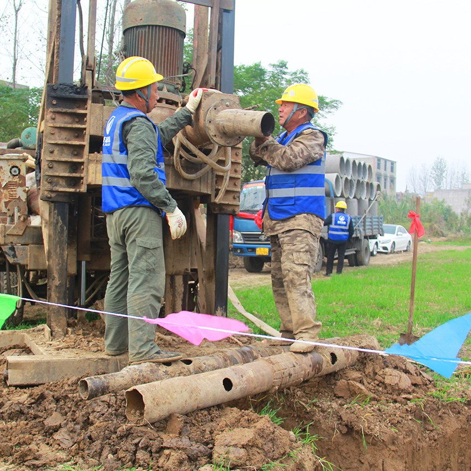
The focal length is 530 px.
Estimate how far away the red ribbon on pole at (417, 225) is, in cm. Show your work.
Edges: (415, 212), (418, 237)
Actual span ≈ 25.5 cm
Span in the image = √((418 − 415)² + (237 − 212)²) = 25 px
Distance = focal length × actual span / span in the image = 530 × 25.5 / 25 = 540.6 cm
